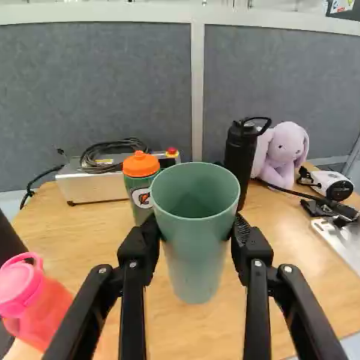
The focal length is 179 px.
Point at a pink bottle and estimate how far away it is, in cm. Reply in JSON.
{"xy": [36, 303], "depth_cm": 18.5}
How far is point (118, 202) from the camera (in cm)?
54.4
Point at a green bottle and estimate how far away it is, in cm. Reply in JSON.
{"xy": [142, 191], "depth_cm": 33.9}
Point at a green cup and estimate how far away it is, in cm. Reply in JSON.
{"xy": [195, 259], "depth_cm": 15.8}
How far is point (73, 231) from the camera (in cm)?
45.2
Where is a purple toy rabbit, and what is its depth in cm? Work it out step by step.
Position in the image: (284, 150)
Edges: (271, 182), (290, 121)
Size in pixels = √((290 - 271)² + (182 - 121)²) = 64 px
Real size ≈ 19.5 cm
Depth = focal length × real size / size in pixels = 179 × 19.5 / 64 = 54.5 cm
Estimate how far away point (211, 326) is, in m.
0.293
